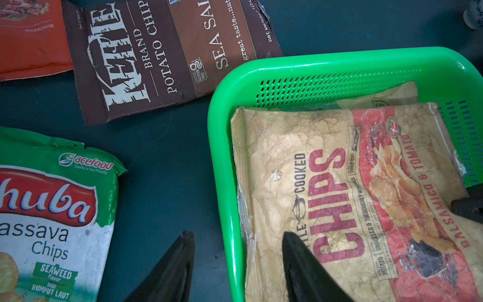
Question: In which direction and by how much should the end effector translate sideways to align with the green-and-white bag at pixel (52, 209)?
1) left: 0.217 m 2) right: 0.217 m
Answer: 1

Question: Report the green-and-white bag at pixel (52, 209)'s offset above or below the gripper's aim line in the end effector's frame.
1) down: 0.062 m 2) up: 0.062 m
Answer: 1

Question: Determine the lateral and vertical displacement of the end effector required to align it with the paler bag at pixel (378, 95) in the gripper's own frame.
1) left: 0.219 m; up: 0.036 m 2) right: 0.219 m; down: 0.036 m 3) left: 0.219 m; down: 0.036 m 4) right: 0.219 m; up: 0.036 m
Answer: 4

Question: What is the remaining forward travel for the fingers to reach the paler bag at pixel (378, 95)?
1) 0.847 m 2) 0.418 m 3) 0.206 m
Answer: 3

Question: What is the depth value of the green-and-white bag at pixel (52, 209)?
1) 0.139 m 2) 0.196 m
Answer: 2

